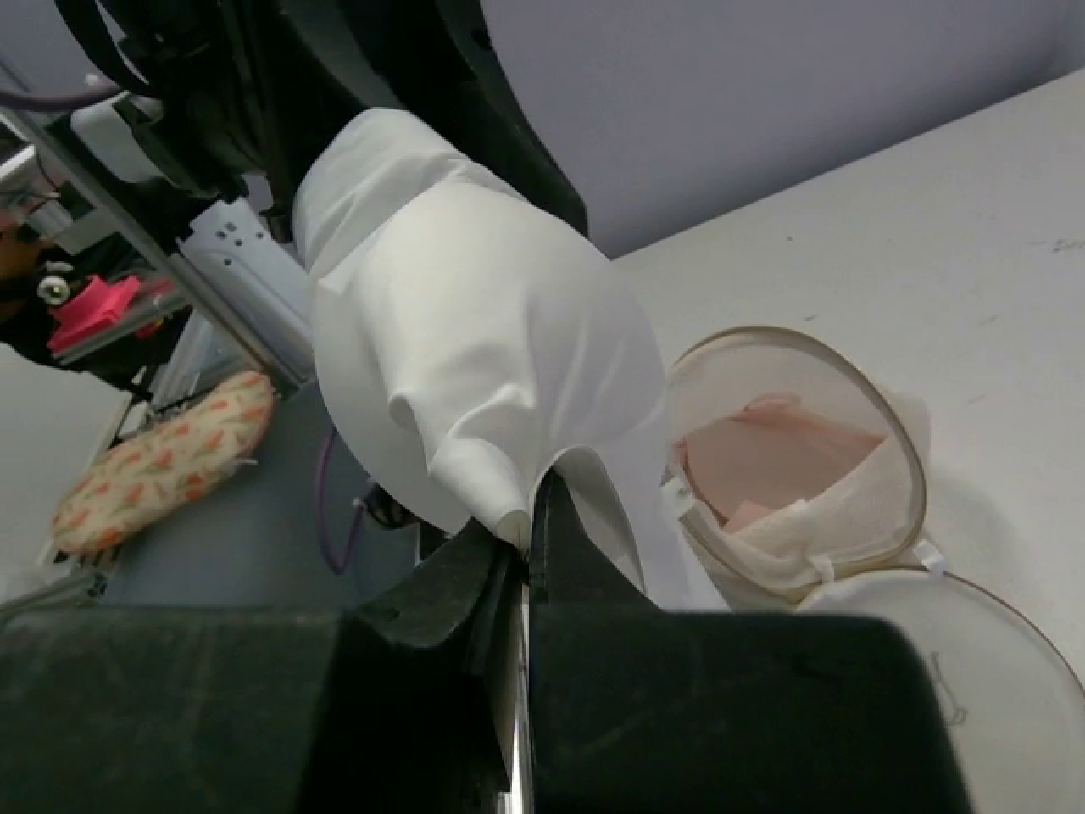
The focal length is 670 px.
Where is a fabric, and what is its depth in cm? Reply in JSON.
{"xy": [172, 465], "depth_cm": 79.4}
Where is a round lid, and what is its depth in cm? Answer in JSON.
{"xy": [1011, 696], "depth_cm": 37.5}
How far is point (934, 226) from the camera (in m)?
0.647
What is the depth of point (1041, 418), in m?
0.475
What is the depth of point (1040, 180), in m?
0.632
